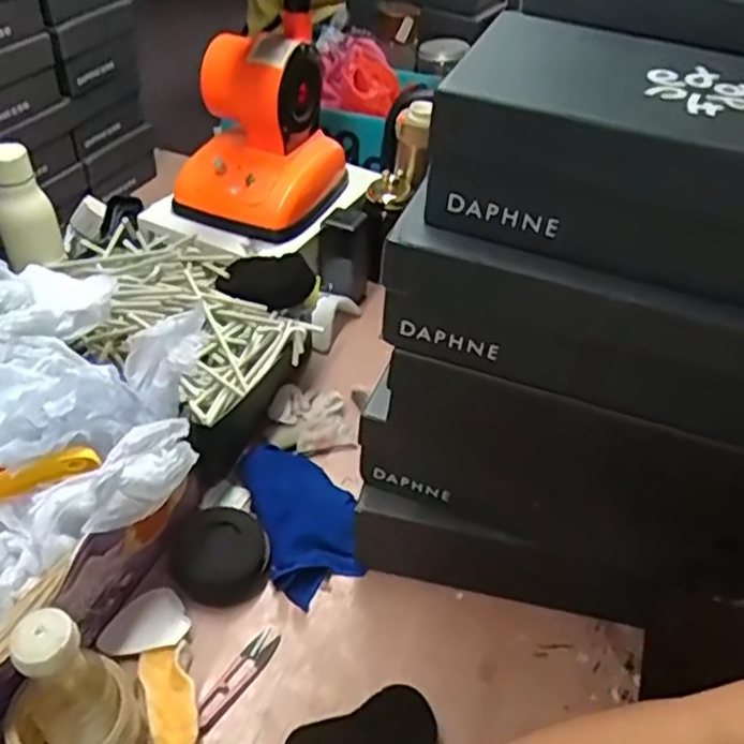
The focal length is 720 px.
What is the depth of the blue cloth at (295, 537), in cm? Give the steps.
Edges: (258, 444), (307, 610)
True size ≈ 18.0 cm
Size in the image = √((307 − 258)² + (610 − 444)²) = 173 px
Distance from the camera = focal length × true size ÷ size in the image = 720 × 18.0 ÷ 173 = 74.9 cm
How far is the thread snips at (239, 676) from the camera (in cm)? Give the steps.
Edges: (280, 634), (199, 729)
True size ≈ 11.0 cm
Size in the image = √((280 − 199)² + (729 − 634)²) = 125 px
Distance from the camera = focal length × true size ÷ size in the image = 720 × 11.0 ÷ 125 = 63.4 cm
